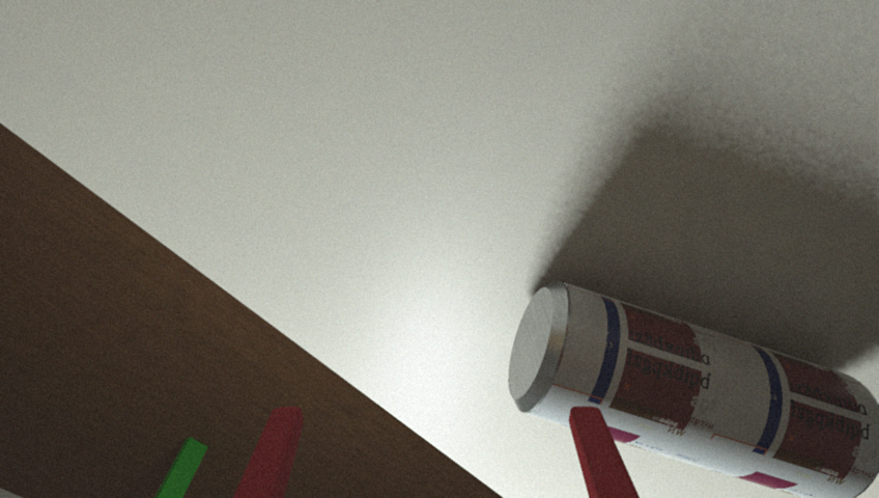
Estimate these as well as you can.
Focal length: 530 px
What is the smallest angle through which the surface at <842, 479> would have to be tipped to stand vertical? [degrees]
70 deg.
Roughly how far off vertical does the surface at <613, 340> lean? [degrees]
19 deg.
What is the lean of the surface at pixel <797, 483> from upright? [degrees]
90 deg.
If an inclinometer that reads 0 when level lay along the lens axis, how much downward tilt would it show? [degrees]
46 deg.
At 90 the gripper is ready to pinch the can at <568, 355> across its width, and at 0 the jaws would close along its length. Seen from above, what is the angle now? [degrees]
16 deg.
